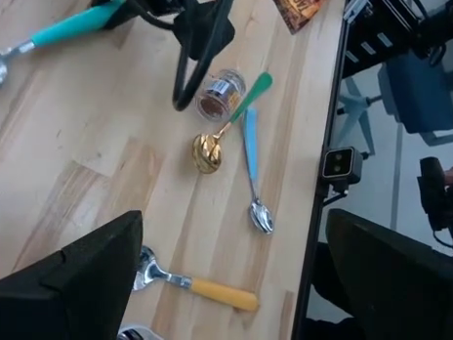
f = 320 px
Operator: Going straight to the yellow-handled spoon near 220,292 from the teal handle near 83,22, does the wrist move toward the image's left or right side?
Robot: Right.
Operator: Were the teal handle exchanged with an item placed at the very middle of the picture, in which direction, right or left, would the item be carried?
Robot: Left.
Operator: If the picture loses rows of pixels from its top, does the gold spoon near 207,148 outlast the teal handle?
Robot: Yes.
